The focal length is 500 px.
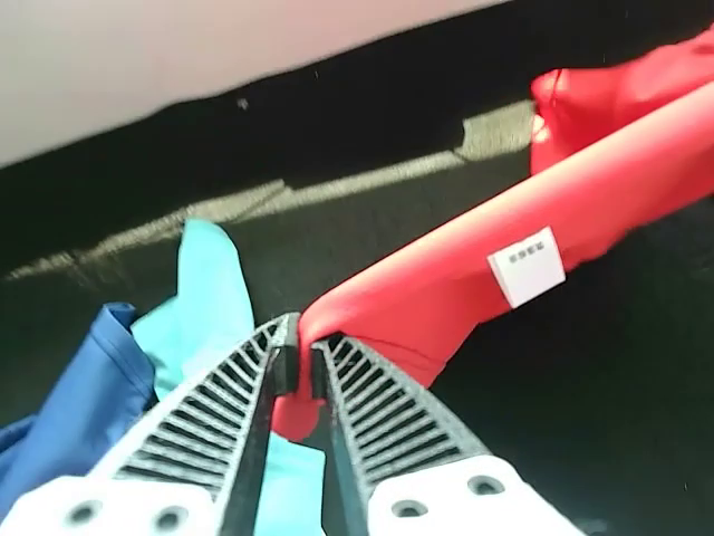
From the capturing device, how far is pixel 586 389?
1.081 ft

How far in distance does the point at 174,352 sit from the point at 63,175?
0.230 metres

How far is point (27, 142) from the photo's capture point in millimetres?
458

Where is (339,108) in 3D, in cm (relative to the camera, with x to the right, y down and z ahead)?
(-1.6, -13.8, 43.9)

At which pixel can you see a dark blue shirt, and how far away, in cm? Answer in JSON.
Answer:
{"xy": [79, 385], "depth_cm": 33.0}

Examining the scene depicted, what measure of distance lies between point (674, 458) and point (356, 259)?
0.243m

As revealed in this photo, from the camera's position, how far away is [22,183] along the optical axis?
46.3 centimetres

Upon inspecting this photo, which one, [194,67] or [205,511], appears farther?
[194,67]

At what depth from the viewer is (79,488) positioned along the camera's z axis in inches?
2.88

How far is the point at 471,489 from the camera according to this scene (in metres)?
0.078

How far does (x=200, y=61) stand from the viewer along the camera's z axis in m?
0.443

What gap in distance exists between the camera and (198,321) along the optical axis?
0.347 m

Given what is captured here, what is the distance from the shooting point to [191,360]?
0.335 meters

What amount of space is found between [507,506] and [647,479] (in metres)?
0.296

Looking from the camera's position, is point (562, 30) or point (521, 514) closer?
point (521, 514)

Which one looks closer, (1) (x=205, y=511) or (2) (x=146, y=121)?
(1) (x=205, y=511)

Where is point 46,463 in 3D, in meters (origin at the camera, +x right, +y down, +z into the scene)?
(-0.193, 0.122, 0.313)

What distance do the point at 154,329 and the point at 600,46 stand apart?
417 millimetres
